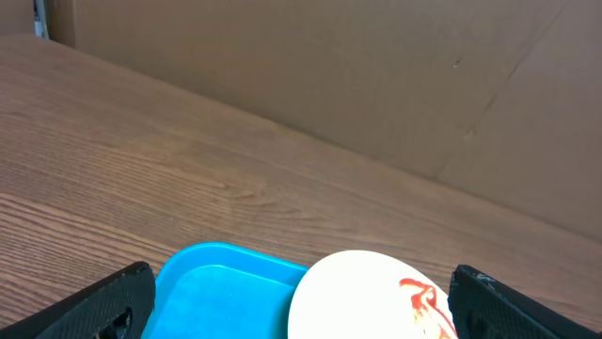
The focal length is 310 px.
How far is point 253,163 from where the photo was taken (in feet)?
1.53

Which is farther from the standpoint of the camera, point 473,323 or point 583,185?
point 583,185

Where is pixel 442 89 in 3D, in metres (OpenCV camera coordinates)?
(0.253, -0.146, 0.552)

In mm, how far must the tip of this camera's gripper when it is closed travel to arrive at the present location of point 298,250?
257

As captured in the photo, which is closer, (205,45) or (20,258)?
(20,258)

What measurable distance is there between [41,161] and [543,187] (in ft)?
2.79

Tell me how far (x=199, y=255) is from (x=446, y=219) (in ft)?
1.39

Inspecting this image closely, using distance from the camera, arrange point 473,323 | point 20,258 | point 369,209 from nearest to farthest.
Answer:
1. point 473,323
2. point 20,258
3. point 369,209

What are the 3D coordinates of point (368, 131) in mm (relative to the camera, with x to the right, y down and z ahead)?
(131, -78, 614)

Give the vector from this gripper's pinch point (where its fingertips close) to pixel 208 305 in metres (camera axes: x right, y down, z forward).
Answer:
(-0.078, 0.079, 0.157)

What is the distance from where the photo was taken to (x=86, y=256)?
0.836 ft

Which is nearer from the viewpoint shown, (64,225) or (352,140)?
(64,225)

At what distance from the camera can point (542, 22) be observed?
480mm

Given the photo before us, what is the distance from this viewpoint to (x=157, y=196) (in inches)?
13.46

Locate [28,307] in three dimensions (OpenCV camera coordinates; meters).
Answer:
(-0.191, 0.096, 0.211)

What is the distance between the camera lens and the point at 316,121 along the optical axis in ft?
2.03

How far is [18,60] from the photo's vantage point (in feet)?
1.58

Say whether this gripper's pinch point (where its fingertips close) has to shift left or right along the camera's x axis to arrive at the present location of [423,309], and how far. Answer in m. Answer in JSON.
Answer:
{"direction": "right", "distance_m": 0.122}

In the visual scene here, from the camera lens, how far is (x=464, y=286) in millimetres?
88

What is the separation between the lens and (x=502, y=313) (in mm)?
71

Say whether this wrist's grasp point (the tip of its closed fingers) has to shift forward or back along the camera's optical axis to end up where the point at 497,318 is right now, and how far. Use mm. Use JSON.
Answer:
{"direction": "back", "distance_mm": 22}

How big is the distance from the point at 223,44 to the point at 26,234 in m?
0.44

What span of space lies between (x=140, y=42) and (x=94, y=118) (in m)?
0.25

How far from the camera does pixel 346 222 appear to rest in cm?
42.2

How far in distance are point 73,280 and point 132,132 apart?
0.24 m

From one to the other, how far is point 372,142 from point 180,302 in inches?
18.86

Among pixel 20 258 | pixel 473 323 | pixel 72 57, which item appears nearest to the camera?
pixel 473 323
